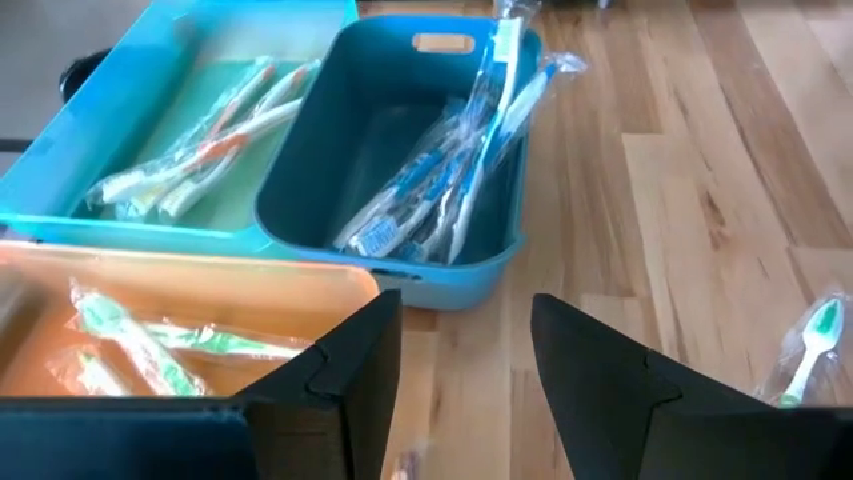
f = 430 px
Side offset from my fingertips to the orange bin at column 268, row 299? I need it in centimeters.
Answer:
left: 10.4 cm
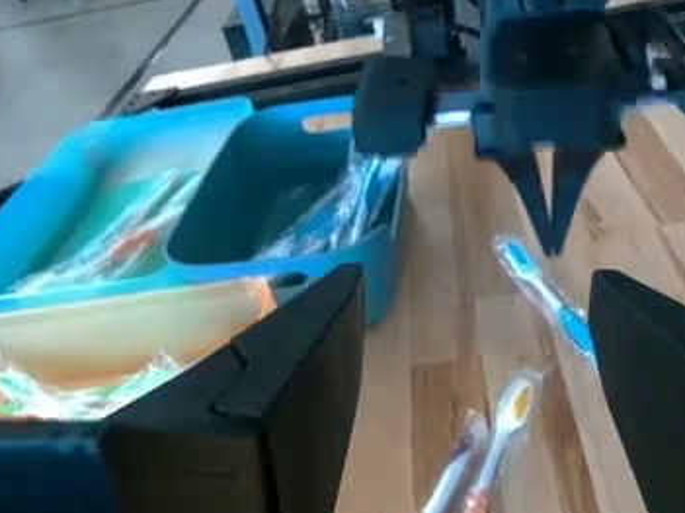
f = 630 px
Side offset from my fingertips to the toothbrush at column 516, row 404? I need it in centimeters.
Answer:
right: 4.1 cm
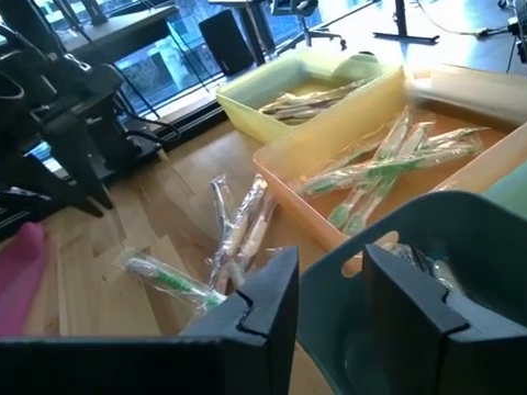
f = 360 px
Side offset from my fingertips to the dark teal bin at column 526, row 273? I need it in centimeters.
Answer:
right: 12.4 cm
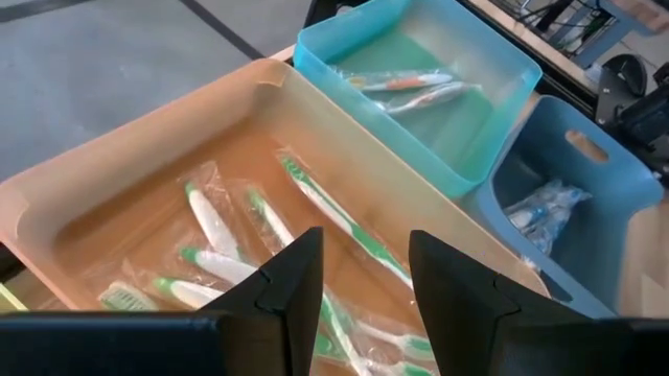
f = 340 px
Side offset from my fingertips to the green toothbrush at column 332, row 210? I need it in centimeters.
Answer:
left: 1.3 cm
